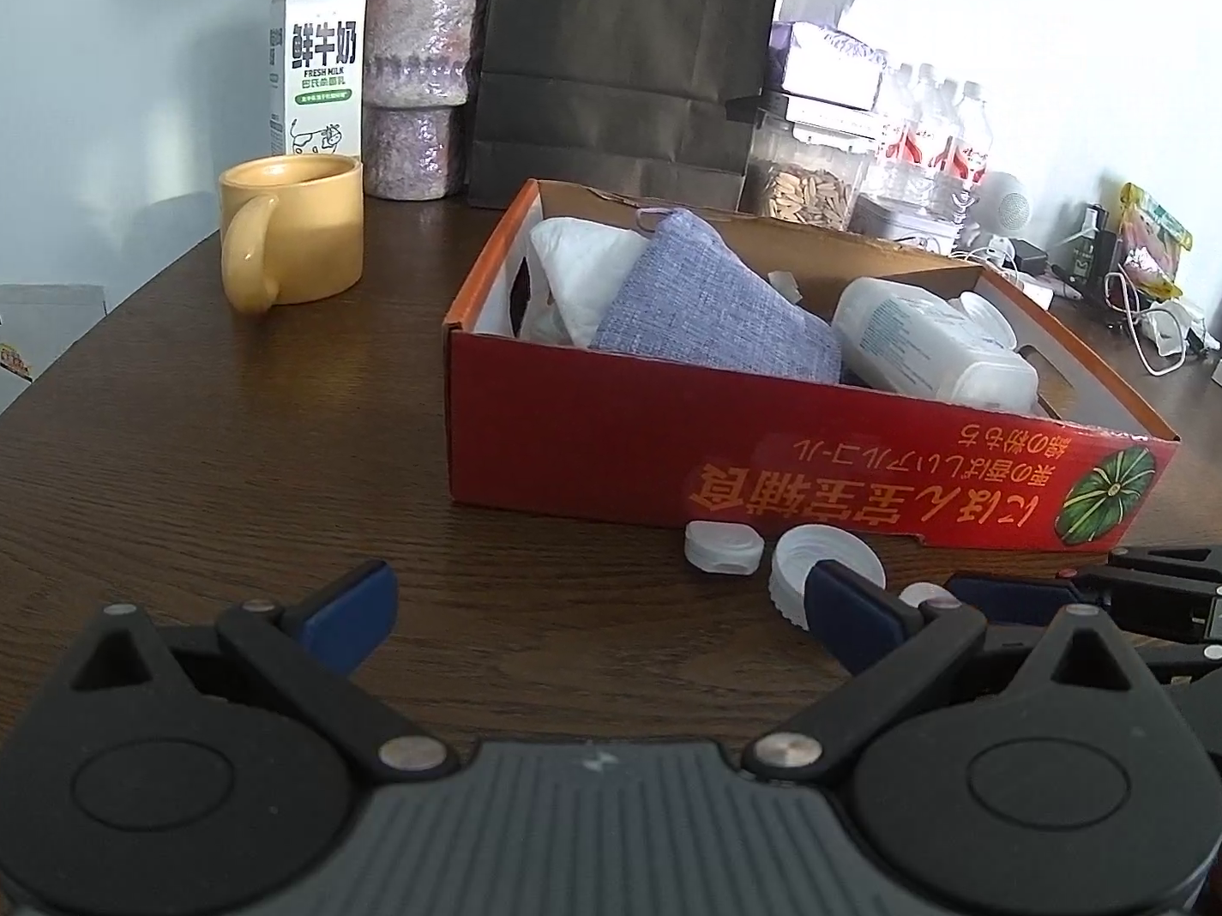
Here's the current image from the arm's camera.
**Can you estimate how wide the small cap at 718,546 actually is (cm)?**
About 2.7 cm across.

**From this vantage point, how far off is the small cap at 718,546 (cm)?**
I'd estimate 21.0 cm.

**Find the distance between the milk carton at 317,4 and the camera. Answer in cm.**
It's 41.2 cm away.

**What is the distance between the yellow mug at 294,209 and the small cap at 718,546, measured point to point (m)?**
roughly 0.291 m

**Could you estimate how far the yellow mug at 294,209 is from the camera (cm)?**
Somewhere near 32.4 cm.

